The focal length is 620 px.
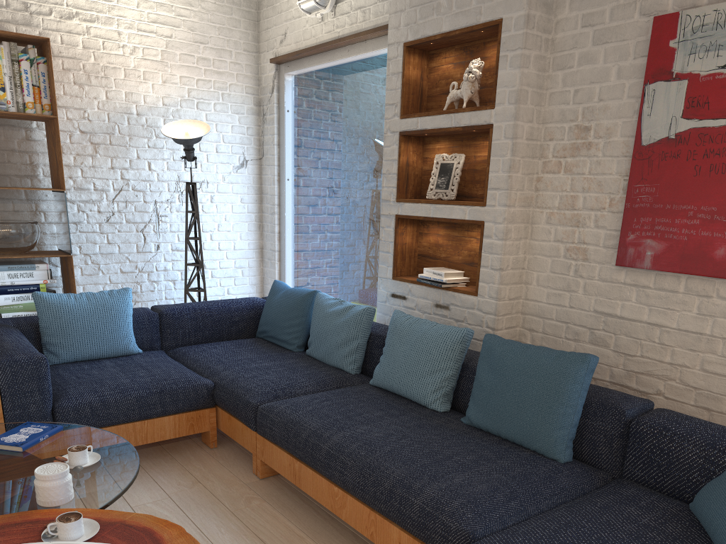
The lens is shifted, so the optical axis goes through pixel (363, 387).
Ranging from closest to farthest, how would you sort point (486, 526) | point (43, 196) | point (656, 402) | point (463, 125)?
point (486, 526)
point (656, 402)
point (463, 125)
point (43, 196)

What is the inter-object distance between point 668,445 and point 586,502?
1.23 ft

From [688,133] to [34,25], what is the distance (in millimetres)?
3881

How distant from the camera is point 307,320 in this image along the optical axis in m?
3.83

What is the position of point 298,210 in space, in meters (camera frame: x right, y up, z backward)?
(-0.51, 1.40, -4.87)

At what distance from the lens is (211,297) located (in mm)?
5076

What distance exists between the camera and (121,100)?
4.30 m

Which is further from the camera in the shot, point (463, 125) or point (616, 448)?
point (463, 125)

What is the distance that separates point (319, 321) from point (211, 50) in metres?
2.47

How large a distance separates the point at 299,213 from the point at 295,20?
52.0 inches

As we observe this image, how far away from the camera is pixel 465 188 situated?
3.32 metres

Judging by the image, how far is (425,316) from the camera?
11.4 feet

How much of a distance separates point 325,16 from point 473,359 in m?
2.69

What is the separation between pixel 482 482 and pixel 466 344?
0.88 meters

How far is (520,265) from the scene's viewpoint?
3.07m

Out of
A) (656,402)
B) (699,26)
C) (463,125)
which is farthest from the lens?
(463,125)

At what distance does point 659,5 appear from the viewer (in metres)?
2.39

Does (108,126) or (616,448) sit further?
(108,126)

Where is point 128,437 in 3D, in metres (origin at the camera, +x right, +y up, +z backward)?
(-1.18, -0.25, -3.10)

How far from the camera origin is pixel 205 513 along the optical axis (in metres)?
2.73

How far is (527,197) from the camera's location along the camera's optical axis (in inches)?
117

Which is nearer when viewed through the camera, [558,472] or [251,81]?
[558,472]

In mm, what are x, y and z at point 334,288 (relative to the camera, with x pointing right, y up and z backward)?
(-215, 739, -4636)
